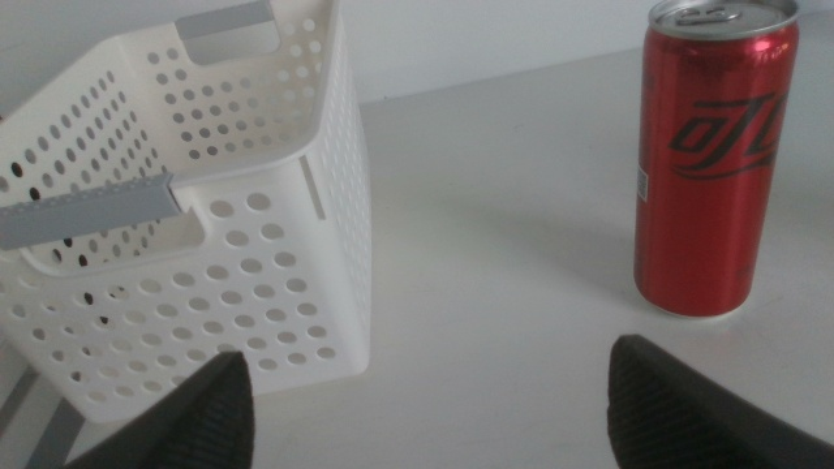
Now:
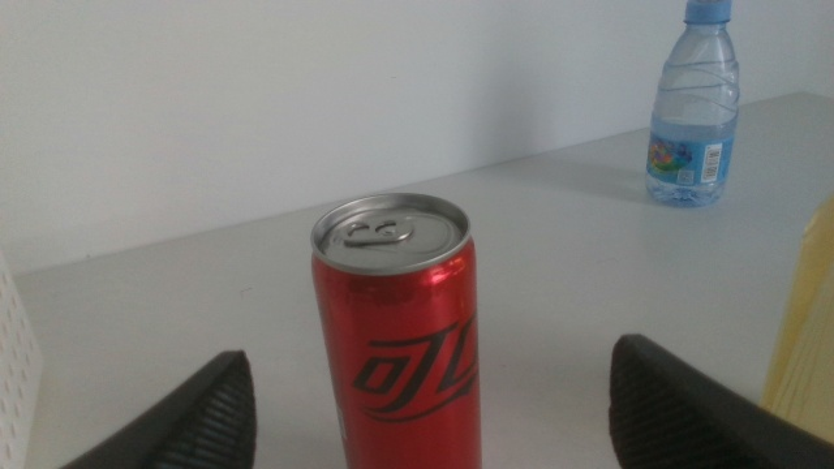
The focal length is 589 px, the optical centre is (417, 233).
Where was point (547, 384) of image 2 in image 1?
[824, 207]
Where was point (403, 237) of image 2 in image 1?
[733, 17]
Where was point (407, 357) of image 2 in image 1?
[725, 119]
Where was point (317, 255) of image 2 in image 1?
[654, 28]
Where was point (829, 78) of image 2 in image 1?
out of view
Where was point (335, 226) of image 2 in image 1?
[667, 13]
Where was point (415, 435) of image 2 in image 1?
[714, 195]
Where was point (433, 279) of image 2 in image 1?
[760, 47]
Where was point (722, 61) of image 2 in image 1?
out of view
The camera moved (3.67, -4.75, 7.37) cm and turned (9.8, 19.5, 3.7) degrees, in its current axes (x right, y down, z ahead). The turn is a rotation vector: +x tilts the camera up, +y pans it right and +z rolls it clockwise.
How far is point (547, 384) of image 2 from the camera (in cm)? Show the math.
Match in image 1: (824, 207)
Lens distortion: small
With the camera's turn undone = (824, 207) rotated by (-9.8, -19.5, -3.7) degrees = (578, 289)
Parallax in y = 289 − 384 = -95 px
Pixels from centre = 289 − 233 = 56 px
Depth = (focal length × move down − pixels from centre × move ahead) / parallax = (589 × (-4.75) − 56 × 7.37) / (-95) = (-2797.75 − 412.72) / (-95) = -3210.47 / (-95) = 33.8 cm
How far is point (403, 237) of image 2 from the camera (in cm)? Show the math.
Match in image 1: (733, 17)
Lens distortion: small
With the camera's turn undone = (733, 17) rotated by (-9.8, -19.5, -3.7) degrees = (490, 131)
Parallax in y = 131 − 237 = -106 px
Pixels from centre = 131 − 233 = -102 px
Depth = (focal length × move down − pixels from centre × move ahead) / parallax = (589 × (-4.75) − (-102) × 7.37) / (-106) = (-2797.75 − (-751.74)) / (-106) = -2046.01 / (-106) = 19.3 cm
